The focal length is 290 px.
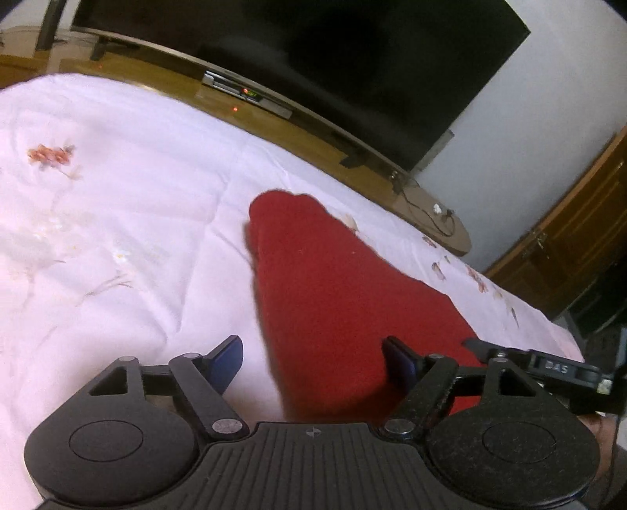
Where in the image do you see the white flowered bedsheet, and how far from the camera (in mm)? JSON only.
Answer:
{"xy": [117, 197], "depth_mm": 145}

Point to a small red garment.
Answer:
(333, 289)

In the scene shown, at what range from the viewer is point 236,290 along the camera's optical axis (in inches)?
6.44

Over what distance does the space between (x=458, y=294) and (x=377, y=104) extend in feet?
1.953

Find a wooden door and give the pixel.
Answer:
(579, 243)

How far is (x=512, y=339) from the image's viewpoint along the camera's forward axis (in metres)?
0.425

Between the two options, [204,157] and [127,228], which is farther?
[204,157]

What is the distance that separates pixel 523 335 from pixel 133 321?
0.655m

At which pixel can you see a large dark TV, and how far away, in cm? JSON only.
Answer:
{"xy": [314, 62], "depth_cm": 62.0}

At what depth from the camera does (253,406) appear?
125 mm

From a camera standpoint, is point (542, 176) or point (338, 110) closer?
point (338, 110)

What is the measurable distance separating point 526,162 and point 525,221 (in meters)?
0.383

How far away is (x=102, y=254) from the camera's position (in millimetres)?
119

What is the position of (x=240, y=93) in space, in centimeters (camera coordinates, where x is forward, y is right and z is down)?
(66.4, -20.0, -47.8)

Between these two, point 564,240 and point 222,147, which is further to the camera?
point 564,240

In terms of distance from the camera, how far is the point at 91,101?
0.579 feet

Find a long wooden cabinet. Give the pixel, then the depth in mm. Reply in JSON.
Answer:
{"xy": [274, 121], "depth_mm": 703}

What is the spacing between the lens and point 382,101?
70.4 cm

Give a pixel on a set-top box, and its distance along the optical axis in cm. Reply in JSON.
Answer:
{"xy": [247, 94], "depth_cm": 66.8}

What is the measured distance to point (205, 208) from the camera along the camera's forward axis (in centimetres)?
18.9

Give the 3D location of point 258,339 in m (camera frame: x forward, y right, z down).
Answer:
(0.152, -0.030, 0.035)

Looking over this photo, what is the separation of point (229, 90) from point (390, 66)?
436 millimetres

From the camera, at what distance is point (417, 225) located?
80.2 centimetres
